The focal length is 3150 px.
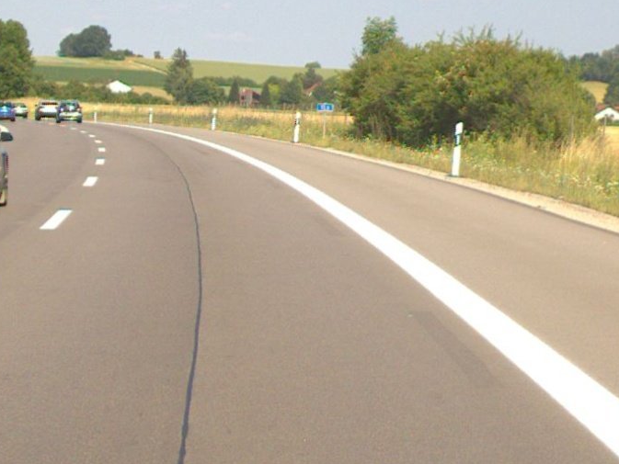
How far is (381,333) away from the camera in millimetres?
19935

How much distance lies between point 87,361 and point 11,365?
0.42 m

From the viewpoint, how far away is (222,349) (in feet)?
61.0

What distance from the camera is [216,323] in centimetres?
2040

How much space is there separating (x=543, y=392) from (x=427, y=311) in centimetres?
581

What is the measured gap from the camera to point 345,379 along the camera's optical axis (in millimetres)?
16724

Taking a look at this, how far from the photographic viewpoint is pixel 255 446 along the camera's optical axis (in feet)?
44.6

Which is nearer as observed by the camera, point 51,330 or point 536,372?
point 536,372

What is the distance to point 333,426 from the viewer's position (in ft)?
47.1

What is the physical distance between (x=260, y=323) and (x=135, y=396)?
4.76 meters

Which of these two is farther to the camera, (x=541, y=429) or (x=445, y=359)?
(x=445, y=359)

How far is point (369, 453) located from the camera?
44.1ft

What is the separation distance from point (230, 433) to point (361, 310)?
783cm

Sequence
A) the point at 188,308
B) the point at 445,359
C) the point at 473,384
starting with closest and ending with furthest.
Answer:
the point at 473,384
the point at 445,359
the point at 188,308

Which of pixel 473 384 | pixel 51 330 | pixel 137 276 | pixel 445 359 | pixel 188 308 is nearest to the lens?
pixel 473 384

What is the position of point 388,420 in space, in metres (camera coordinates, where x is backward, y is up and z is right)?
(-14.68, -0.87, 0.37)

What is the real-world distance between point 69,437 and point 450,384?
10.2ft

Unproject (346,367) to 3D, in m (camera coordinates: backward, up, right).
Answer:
(-17.34, -0.74, 0.20)

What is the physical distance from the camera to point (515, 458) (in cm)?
1316

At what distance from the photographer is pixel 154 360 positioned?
1769 centimetres

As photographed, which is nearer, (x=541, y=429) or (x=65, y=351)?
(x=541, y=429)

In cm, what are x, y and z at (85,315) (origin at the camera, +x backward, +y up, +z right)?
(-2126, -56, -151)

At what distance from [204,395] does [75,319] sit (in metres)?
5.25
